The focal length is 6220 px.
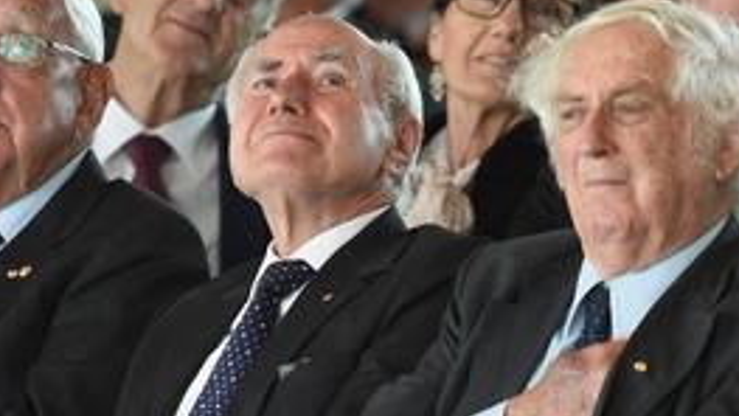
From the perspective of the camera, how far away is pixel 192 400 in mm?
9352

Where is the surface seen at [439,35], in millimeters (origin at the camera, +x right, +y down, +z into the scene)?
(129, -318, 11443)

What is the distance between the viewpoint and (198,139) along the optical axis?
39.2ft

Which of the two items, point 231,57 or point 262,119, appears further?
point 231,57

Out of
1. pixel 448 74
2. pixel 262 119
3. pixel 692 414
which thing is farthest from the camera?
pixel 448 74

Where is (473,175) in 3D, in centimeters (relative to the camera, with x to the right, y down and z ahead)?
(18, -6, 1095)

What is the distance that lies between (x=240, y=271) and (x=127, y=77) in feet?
8.00

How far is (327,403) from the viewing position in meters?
9.07

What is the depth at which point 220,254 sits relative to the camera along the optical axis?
11558 millimetres

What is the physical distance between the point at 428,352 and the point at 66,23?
1440mm

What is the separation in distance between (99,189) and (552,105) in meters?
1.49

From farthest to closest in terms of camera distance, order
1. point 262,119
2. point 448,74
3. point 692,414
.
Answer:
point 448,74 → point 262,119 → point 692,414

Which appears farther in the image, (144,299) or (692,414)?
(144,299)

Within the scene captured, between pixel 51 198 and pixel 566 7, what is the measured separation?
1673 millimetres

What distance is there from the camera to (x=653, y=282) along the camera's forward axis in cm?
843

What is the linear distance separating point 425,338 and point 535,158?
1717 millimetres

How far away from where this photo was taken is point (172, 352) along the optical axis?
9.47 metres

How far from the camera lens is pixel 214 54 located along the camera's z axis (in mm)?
12111

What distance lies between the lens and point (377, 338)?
9.19 meters

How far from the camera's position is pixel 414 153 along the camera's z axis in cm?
981

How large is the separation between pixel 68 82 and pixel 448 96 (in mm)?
1367

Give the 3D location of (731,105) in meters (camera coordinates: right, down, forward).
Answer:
(0.50, -0.14, 8.61)

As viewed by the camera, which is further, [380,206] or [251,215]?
[251,215]
